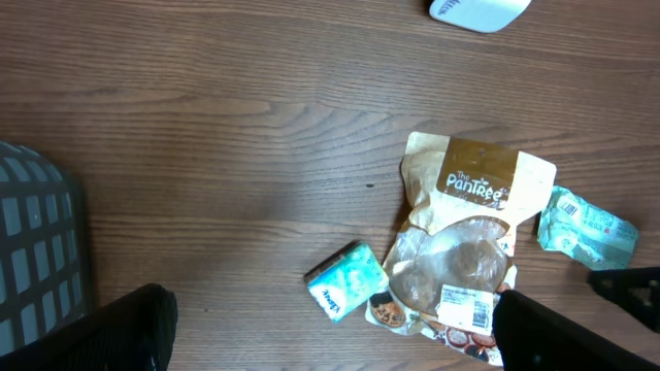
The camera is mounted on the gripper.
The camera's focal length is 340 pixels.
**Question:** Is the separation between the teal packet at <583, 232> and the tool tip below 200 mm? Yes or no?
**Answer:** no

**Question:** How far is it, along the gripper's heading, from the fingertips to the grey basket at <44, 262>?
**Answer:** Counting only the direction the gripper points, the grey basket at <44, 262> is ahead of the jaw tips by 116 mm.

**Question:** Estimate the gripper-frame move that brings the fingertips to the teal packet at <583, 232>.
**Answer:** Measured from the fingertips in the gripper's frame, the teal packet at <583, 232> lies 303 mm right, 153 mm down and 265 mm forward.

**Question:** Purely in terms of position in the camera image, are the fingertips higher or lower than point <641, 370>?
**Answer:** In the camera image, the fingertips appear higher than point <641, 370>.

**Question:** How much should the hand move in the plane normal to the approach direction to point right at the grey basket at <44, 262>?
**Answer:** The sideways and vertical offset from the gripper's axis to the grey basket at <44, 262> is 204 mm left and 80 mm down.

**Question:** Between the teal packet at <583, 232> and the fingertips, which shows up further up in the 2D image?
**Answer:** The teal packet at <583, 232> is further up in the 2D image.

